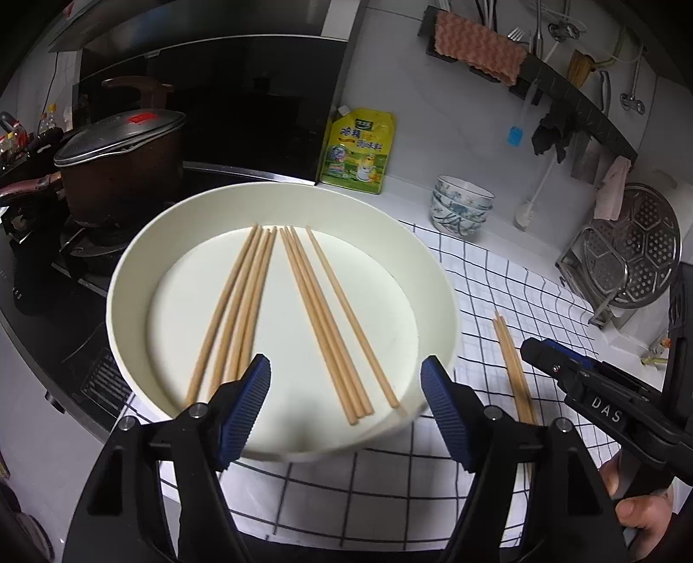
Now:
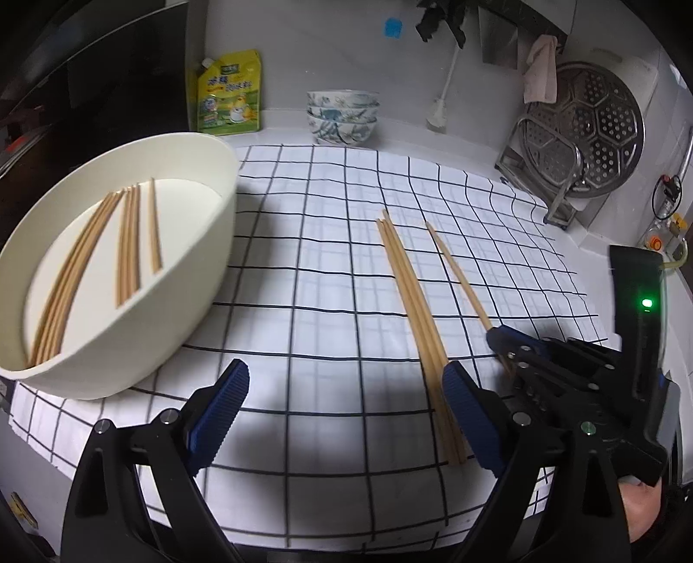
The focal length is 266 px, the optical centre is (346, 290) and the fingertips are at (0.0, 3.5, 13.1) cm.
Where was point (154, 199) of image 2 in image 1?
[323, 256]
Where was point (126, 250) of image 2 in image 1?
[315, 307]
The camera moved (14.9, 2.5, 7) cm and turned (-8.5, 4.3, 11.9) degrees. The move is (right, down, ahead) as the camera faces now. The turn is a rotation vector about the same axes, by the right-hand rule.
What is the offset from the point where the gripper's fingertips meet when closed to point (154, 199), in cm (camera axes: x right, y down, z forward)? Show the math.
Same point in image 1: (323, 256)
Lens distortion: too large to triangulate
Depth ≈ 21.9 cm
Right of the camera ≈ -20.7 cm
Down from the camera ≈ -9.9 cm
From the fingertips = (right, down, depth) − fingertips = (-20.7, -9.9, 21.9) − (0.0, 3.5, 13.1) = (-20.7, -13.4, 8.8) cm
Between the fingers? no
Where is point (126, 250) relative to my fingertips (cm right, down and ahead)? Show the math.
Same point in image 1: (315, 307)
Lens distortion: too large to triangulate
Depth ≈ 16.8 cm
Right of the camera ≈ -18.9 cm
Down from the camera ≈ -3.4 cm
From the fingertips = (right, down, depth) − fingertips = (-18.9, -3.4, 16.8) − (0.0, 3.5, 13.1) = (-18.9, -6.9, 3.7) cm
Between the fingers? no
